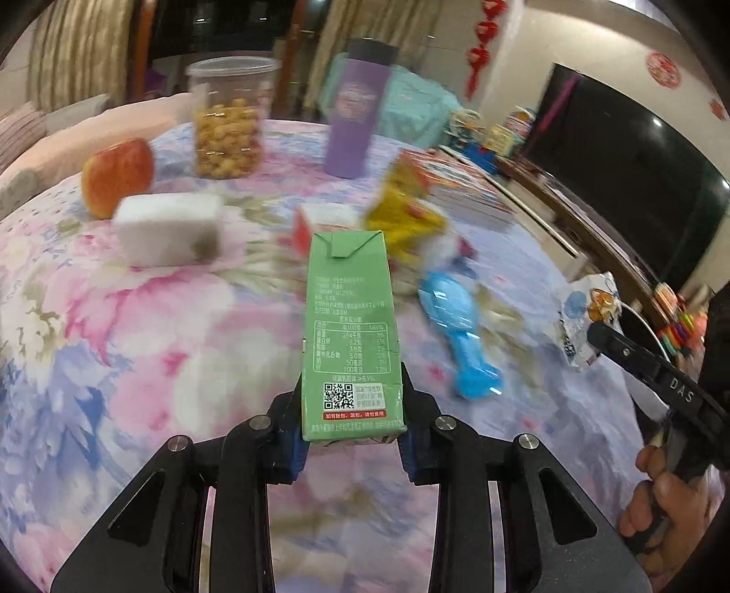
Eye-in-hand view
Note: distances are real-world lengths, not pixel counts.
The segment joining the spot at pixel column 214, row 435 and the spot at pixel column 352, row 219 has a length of 17.4 centimeters.
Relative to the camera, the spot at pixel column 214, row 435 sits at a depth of 11.5 centimeters.
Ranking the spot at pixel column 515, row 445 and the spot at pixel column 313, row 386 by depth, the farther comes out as the spot at pixel column 313, row 386.
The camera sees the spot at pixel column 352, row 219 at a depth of 21.0 centimeters.
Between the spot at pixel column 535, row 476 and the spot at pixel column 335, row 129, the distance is 37.6 centimeters.
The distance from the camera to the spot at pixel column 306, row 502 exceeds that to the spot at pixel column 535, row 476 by 5.7 centimeters.
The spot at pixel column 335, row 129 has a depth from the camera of 31.1 centimeters.
